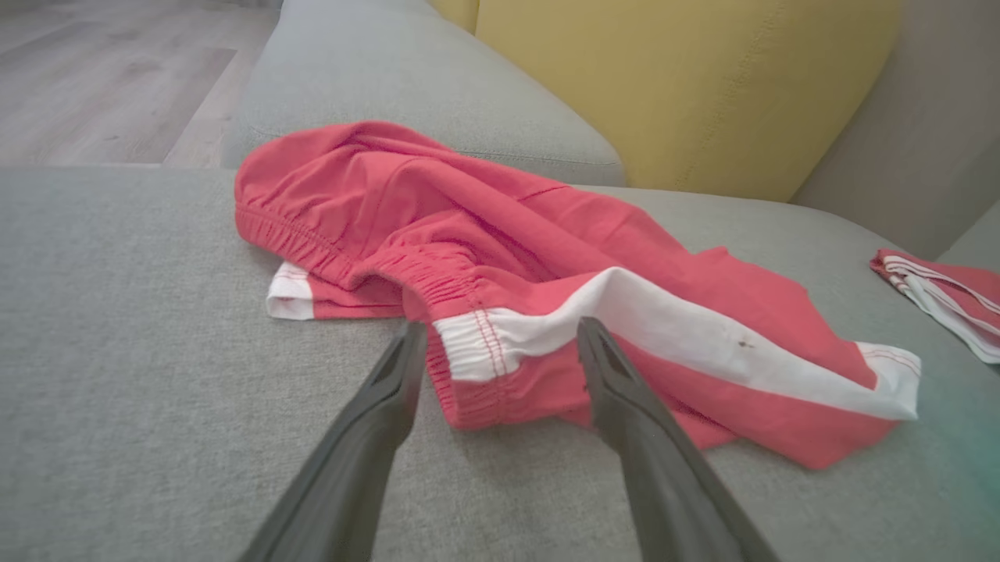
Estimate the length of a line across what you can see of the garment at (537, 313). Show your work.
Real size ≈ 32.8 cm
Opposite edges: (236, 211), (886, 432)
Size in pixels = √((886 - 236)² + (432 - 211)²) = 687 px
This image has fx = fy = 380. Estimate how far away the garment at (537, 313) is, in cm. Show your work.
Distance = focal length × real size / size in pixels = 380 × 32.8 / 687 = 18.1 cm
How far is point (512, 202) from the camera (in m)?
0.17
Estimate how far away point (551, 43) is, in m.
0.87
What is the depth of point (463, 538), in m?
0.12
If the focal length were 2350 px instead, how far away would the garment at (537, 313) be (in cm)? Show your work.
Distance = focal length × real size / size in pixels = 2350 × 32.8 / 687 = 112.2 cm
